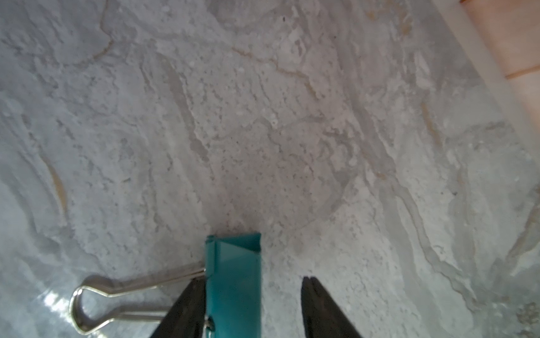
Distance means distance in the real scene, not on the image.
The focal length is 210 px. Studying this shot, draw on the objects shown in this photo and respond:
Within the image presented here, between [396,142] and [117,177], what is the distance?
0.14 meters

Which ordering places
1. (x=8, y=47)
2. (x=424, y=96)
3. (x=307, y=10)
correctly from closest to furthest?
(x=8, y=47), (x=307, y=10), (x=424, y=96)

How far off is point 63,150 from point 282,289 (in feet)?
0.38

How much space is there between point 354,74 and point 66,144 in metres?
0.14

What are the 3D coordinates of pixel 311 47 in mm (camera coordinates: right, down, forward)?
(20, -57, 107)

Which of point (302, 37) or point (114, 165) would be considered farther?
point (302, 37)

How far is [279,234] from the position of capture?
0.11 metres

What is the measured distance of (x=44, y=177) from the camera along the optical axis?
0.08 metres

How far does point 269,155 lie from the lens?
0.341ft

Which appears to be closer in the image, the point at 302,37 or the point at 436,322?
the point at 302,37

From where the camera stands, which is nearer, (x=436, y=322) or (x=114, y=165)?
(x=114, y=165)

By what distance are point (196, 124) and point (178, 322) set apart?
0.07m

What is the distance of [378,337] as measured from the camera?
0.13 metres

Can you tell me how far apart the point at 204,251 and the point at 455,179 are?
0.505 ft

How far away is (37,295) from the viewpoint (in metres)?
0.08

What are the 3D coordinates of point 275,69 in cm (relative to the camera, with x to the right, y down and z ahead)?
(0.2, -4.5, 10.2)

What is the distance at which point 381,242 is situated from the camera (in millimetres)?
127

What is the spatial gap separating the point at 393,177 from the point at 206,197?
104mm

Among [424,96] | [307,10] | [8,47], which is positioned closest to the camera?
[8,47]

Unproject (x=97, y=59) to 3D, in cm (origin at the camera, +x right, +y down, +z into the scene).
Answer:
(-7.0, -4.2, 8.0)

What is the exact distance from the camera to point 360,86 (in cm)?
11.7

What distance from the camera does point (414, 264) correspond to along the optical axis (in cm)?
13.5

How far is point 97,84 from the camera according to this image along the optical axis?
8.0cm
